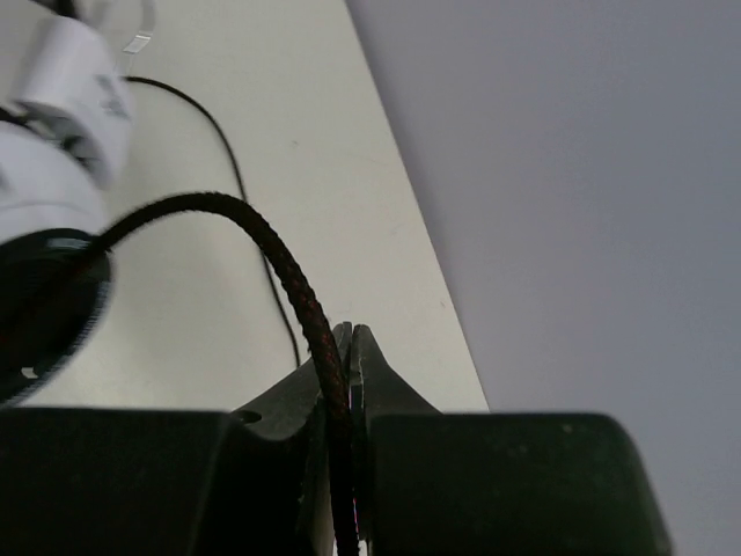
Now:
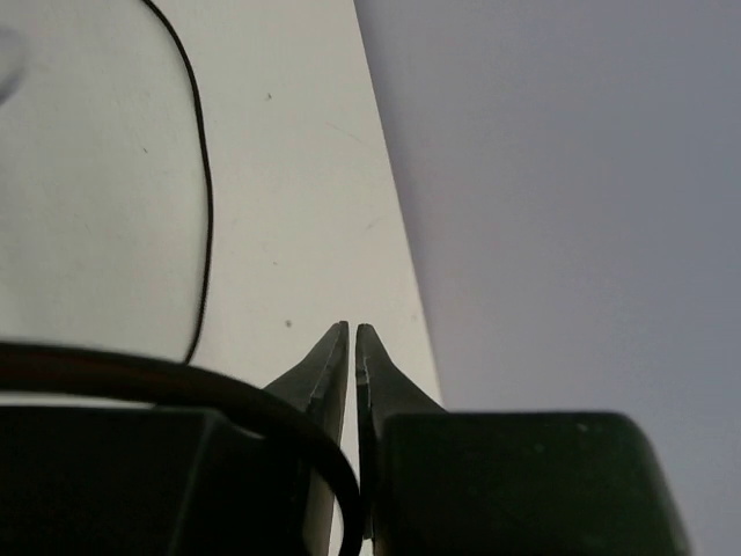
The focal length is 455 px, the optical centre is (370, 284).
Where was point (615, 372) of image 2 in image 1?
[625, 340]
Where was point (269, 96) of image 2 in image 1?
[292, 145]
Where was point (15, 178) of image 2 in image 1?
[122, 246]
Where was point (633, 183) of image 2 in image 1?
[612, 171]
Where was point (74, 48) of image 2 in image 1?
[148, 147]
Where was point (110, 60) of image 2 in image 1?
[172, 149]
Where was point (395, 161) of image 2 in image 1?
[412, 174]
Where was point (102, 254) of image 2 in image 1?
[182, 288]
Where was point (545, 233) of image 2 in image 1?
[545, 222]
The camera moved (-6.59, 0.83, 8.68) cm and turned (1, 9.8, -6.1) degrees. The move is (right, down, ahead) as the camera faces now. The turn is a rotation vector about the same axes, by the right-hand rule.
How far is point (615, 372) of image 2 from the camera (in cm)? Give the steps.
In image 1: (625, 340)
Lens distortion: small
Without the rotation = (625, 340) rotated by (-1, -9.8, 6.1) degrees = (524, 365)
Parallax in x = 524 − 615 = -91 px
Pixels from centre = 524 − 370 = 154 px
Depth = (focal length × move right − pixels from centre × move ahead) / parallax = (455 × (-6.59) − 154 × 8.68) / (-91) = (-2998.45 − 1336.72) / (-91) = -4335.17 / (-91) = 47.6 cm
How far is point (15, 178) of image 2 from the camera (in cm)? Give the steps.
In image 1: (122, 246)
Lens distortion: small
Without the rotation = (122, 246) rotated by (-1, -9.8, 6.1) degrees = (16, 216)
Parallax in y = 216 − 178 = 38 px
Pixels from centre = 216 − 284 = -68 px
Depth = (focal length × move down − pixels from centre × move ahead) / parallax = (455 × 0.83 − (-68) × 8.68) / 38 = (377.65 − (-590.24)) / 38 = 967.89 / 38 = 25.5 cm
